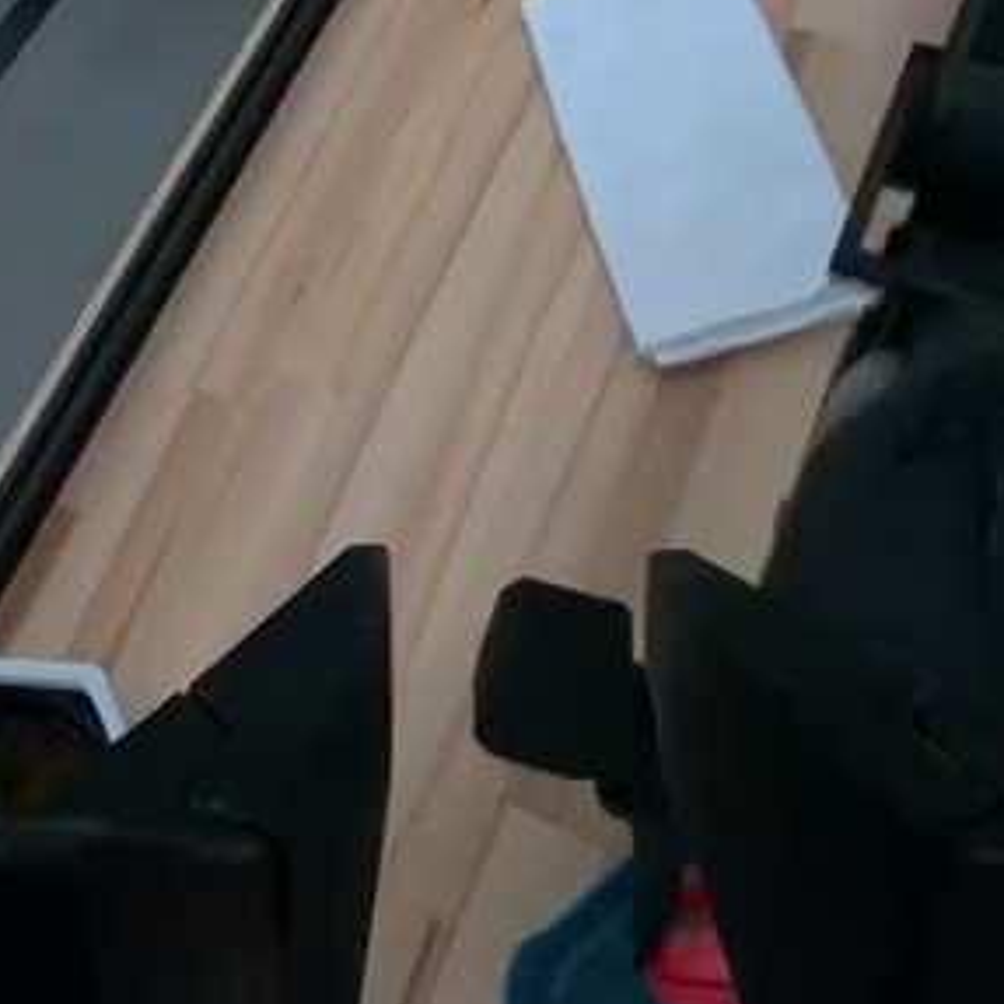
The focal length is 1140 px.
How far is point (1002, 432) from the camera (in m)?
0.19
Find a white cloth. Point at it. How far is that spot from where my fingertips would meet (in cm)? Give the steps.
Where the fingertips would meet: at (522, 611), depth: about 11.0 cm
White cloth: at (683, 124), depth: about 57.1 cm
Ahead = object depth - fingertip depth = 57.1 - 11.0 = 46.1 cm
Right of the fingertips: about 12.4 cm
Down from the fingertips: about -16.5 cm
Total distance = sqrt(ahead^2 + right^2 + down^2) = sqrt(46.1^2 + 12.4^2 + (-16.5)^2) = 50.5 cm
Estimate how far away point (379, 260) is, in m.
0.57
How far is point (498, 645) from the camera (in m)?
0.31
